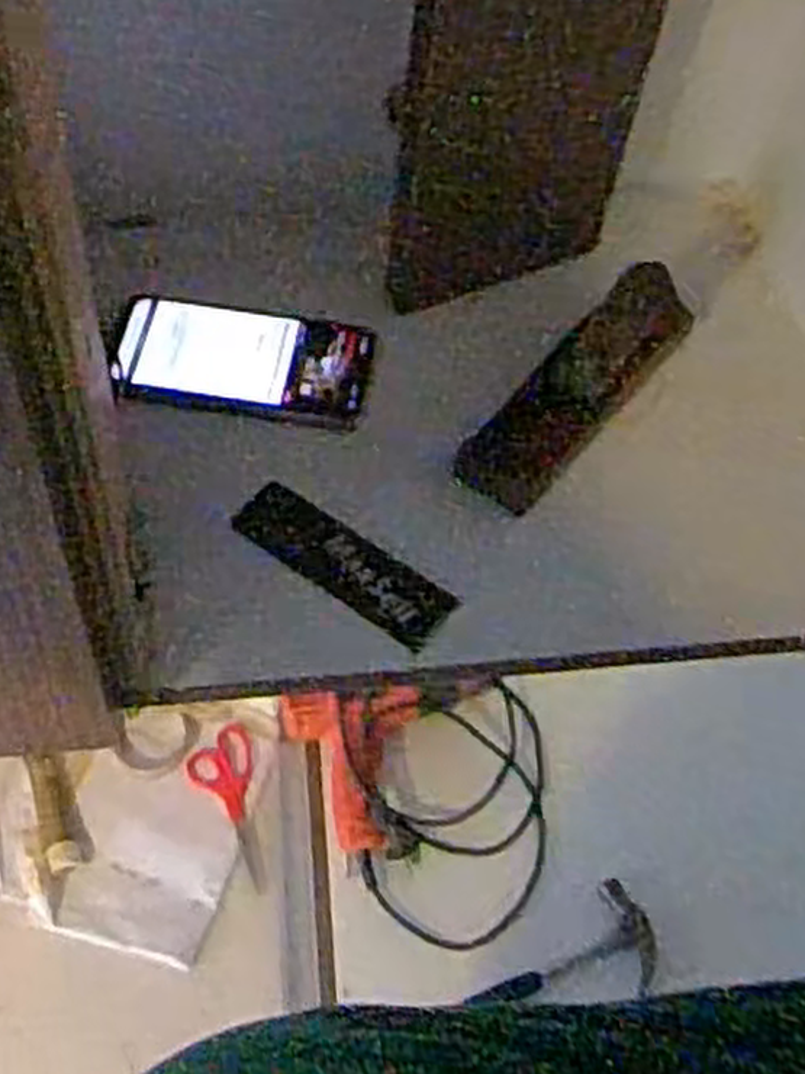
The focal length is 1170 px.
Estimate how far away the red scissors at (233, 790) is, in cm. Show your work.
Edges: (185, 758), (264, 886)
Actual span parallel to the image plane ≈ 15.6 cm
Span in pixels = √((264 − 185)² + (886 − 758)²) = 150 px
Distance from the camera = focal length × actual span / span in pixels = 1170 × 15.6 / 150 = 121.7 cm
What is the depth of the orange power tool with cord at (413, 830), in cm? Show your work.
Edges: (457, 681), (457, 953)
Actual span parallel to the image plane ≈ 27.3 cm
Span in pixels = 953 − 681 = 272 px
Distance from the camera = focal length × actual span / span in pixels = 1170 × 27.3 / 272 = 117.4 cm
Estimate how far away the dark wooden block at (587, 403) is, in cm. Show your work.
Edges: (671, 272), (468, 489)
Actual span parallel to the image plane ≈ 18.0 cm
Span in pixels = √((671 − 468)² + (489 − 272)²) = 297 px
Distance from the camera = focal length × actual span / span in pixels = 1170 × 18.0 / 297 = 70.9 cm
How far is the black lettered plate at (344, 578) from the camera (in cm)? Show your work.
Edges: (249, 499), (441, 626)
Actual span parallel to the image plane ≈ 13.1 cm
Span in pixels = √((441 − 249)² + (626 − 499)²) = 230 px
Distance from the camera = focal length × actual span / span in pixels = 1170 × 13.1 / 230 = 66.6 cm
